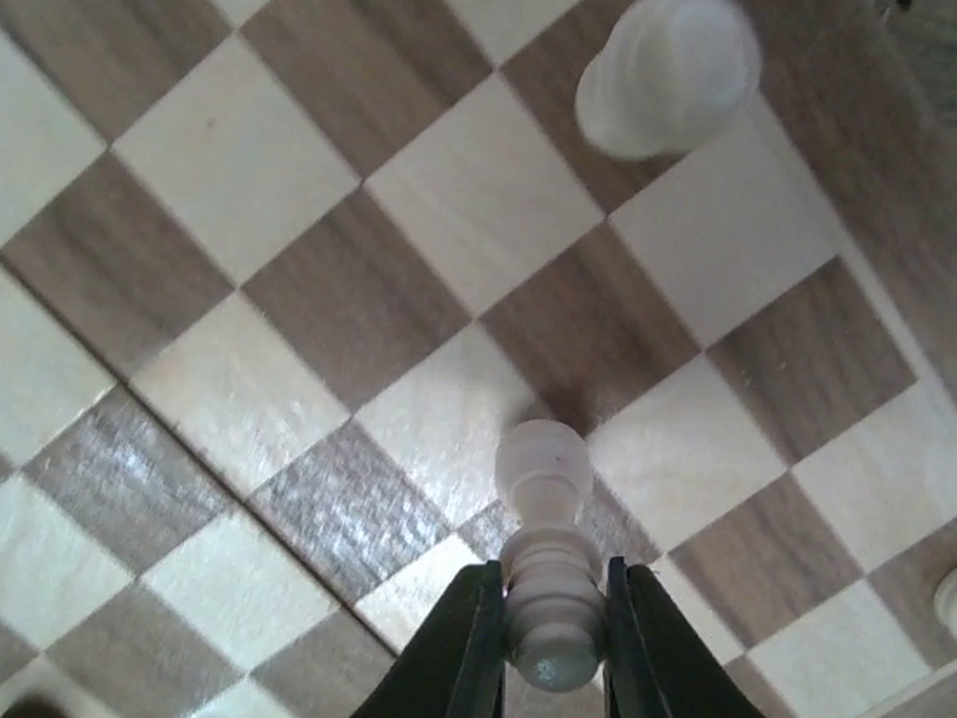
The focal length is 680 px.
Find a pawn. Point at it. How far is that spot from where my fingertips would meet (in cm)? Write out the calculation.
Where the fingertips would meet: pixel (553, 604), depth ≈ 9.5 cm
Pawn: pixel (674, 73), depth ≈ 6.2 cm
Ahead = object depth - fingertip depth = 6.2 - 9.5 = -3.3 cm
Right of the fingertips ≈ 1.1 cm
Down from the fingertips ≈ -6.1 cm
Total distance = √(ahead² + right² + down²) = √((-3.3)² + 1.1² + (-6.1)²) = 7.0 cm
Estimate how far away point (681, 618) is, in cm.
7.4
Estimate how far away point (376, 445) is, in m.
0.13
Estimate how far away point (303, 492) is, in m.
0.13
